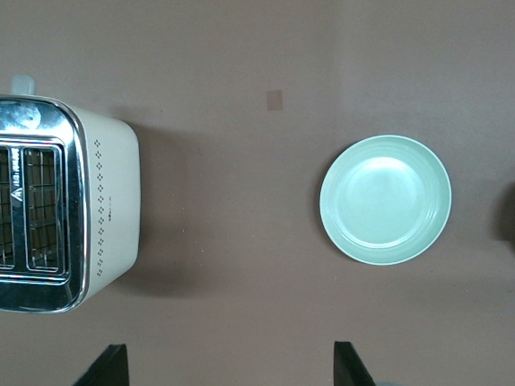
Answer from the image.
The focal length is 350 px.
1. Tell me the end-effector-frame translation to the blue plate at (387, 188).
Right: 216 mm / up: 76 mm / forward: 385 mm
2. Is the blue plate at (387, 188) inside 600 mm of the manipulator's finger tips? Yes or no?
Yes
